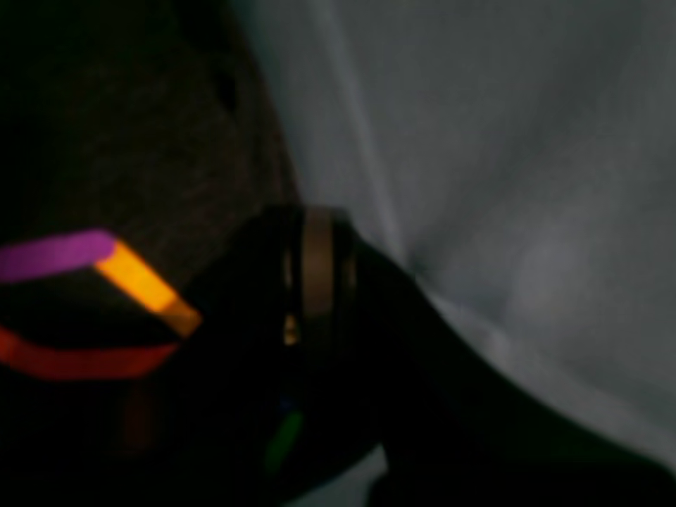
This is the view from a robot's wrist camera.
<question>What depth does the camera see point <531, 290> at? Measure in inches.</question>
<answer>Roughly 4.4 inches.</answer>
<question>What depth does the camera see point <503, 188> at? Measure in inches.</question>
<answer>Roughly 4.2 inches.</answer>
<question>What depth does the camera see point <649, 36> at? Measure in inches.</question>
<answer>Roughly 3.7 inches.</answer>
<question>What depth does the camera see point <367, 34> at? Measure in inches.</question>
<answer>Roughly 3.9 inches.</answer>
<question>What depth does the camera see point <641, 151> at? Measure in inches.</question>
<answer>Roughly 4.0 inches.</answer>
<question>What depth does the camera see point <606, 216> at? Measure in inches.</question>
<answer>Roughly 4.1 inches.</answer>
